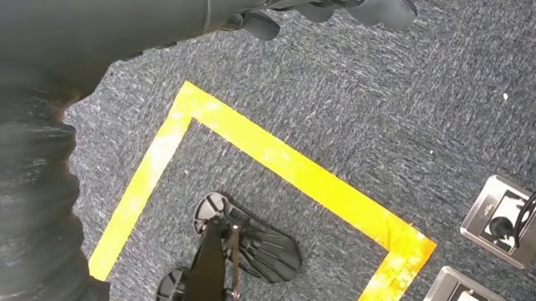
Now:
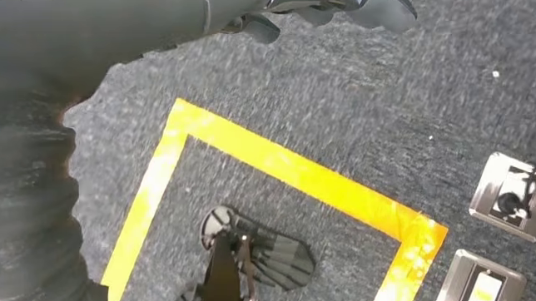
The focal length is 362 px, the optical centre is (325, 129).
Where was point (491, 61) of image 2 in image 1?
[502, 82]
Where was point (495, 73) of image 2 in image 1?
[505, 95]
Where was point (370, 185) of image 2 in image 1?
[365, 191]
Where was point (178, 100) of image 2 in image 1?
[186, 82]
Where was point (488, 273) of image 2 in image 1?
[470, 293]
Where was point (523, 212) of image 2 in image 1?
[512, 240]
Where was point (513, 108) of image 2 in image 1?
[517, 133]
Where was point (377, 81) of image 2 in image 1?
[385, 88]
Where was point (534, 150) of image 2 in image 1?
[534, 178]
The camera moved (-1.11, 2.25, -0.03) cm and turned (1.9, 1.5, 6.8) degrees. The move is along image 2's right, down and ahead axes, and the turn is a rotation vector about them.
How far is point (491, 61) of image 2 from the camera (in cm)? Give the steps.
In image 1: (502, 82)
Lens distortion: small
Without the rotation = (502, 82) rotated by (-1.9, -1.5, -6.8) degrees = (484, 75)
Shift in y = 75 - 61 = 14 px
Pixels from centre = 75 - 129 = -54 px
Depth = (focal length * move down - pixels from centre * move ahead) / shift = (362 * 2.25 - (-54) * (-0.03)) / 14 = (814.5 - 1.62) / 14 = 812.88 / 14 = 58.1 cm
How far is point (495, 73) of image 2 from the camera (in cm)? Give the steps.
In image 1: (505, 95)
Lens distortion: small
Without the rotation = (505, 95) rotated by (-1.9, -1.5, -6.8) degrees = (488, 87)
Shift in y = 87 - 73 = 14 px
Pixels from centre = 87 - 129 = -42 px
Depth = (focal length * move down - pixels from centre * move ahead) / shift = (362 * 2.25 - (-42) * (-0.03)) / 14 = (814.5 - 1.26) / 14 = 813.24 / 14 = 58.1 cm
